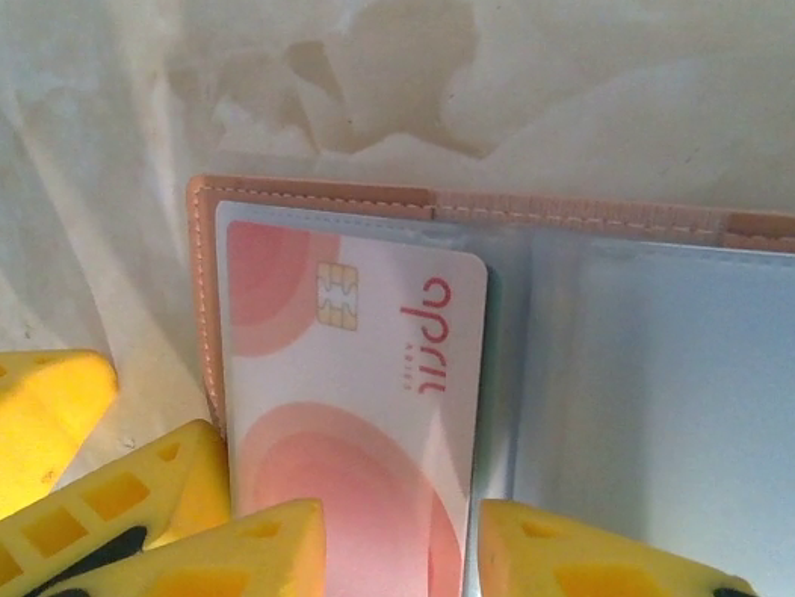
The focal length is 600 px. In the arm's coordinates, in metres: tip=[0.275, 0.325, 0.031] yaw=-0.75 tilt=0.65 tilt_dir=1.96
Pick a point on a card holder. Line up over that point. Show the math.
Card holder: pixel (581, 210)
Going straight down, the gripper lands at: (424, 511)
Error right in the picture ≈ 0.019 m
Error up in the picture ≈ 0.050 m
Picture right, in the arm's axes = (cos(yaw), sin(yaw)) = (cos(-0.75), sin(-0.75)) = (0.732, -0.682)
Picture up, in the arm's axes = (-sin(yaw), cos(yaw)) = (0.682, 0.732)
Move = error right * picture right + error up * picture up = 0.019 * (0.732, -0.682) + 0.050 * (0.682, 0.732) = (0.048, 0.024) m
Goal = tip + move = (0.275, 0.325) + (0.048, 0.024) = (0.323, 0.349) m
Length of the move = sqrt(0.048^2 + 0.024^2) = 0.054 m
Lined up before the move (within 0.02 m)? 0.054 >= 0.02, so no
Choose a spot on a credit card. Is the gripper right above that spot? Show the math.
Credit card: pixel (354, 389)
Going straight down, the gripper lands at: (424, 511)
Error right in the picture ≈ -0.013 m
Error up in the picture ≈ 0.019 m
Picture right, in the arm's axes = (cos(yaw), sin(yaw)) = (cos(-0.75), sin(-0.75)) = (0.732, -0.682)
Picture up, in the arm's axes = (-sin(yaw), cos(yaw)) = (0.682, 0.732)
Move = error right * picture right + error up * picture up = -0.013 * (0.732, -0.682) + 0.019 * (0.682, 0.732) = (0.003, 0.023) m
Goal = tip + move = (0.275, 0.325) + (0.003, 0.023) = (0.278, 0.348) m
Length of the move = sqrt(0.003^2 + 0.023^2) = 0.023 m
Lined up (within 0.02 m)? 0.023 >= 0.02, so no
